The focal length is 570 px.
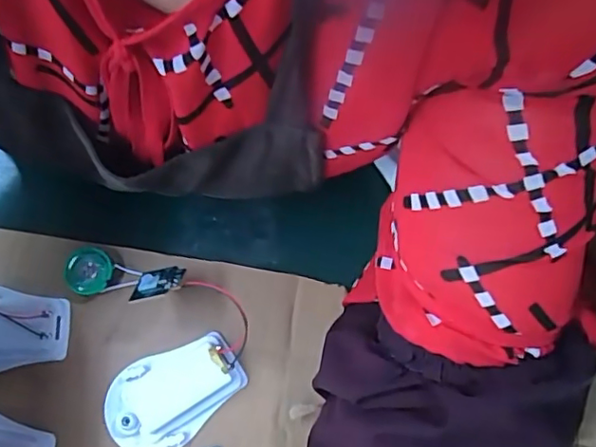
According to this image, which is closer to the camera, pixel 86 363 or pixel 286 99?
pixel 286 99

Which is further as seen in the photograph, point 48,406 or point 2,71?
point 48,406

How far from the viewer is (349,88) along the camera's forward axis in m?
0.243

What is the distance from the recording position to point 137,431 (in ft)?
0.993

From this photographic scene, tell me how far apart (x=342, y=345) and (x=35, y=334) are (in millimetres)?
171

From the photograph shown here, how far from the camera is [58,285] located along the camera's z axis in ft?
1.089

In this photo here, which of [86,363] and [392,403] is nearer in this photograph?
[392,403]

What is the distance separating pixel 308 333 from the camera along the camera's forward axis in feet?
1.095

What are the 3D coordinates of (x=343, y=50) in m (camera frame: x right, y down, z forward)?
(0.017, -0.067, 0.231)

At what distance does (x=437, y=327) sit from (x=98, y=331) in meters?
0.194

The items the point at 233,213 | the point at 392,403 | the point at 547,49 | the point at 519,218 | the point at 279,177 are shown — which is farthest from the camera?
the point at 233,213

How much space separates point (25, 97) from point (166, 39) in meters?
0.081

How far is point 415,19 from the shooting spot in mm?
204

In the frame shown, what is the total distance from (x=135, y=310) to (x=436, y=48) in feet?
0.727

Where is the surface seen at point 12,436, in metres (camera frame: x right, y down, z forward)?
(-0.160, 0.119, 0.296)

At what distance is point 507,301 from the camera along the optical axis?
0.783 ft

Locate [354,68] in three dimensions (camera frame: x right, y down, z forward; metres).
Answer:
(0.021, -0.061, 0.234)

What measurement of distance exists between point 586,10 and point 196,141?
163 millimetres

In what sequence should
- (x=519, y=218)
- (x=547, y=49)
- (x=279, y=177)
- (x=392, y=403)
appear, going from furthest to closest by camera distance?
(x=279, y=177)
(x=392, y=403)
(x=519, y=218)
(x=547, y=49)

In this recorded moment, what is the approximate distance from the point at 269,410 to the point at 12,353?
0.151 metres

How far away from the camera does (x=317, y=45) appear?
23.4 cm

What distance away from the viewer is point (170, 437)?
30.2cm

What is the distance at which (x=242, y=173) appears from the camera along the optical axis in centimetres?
29.7
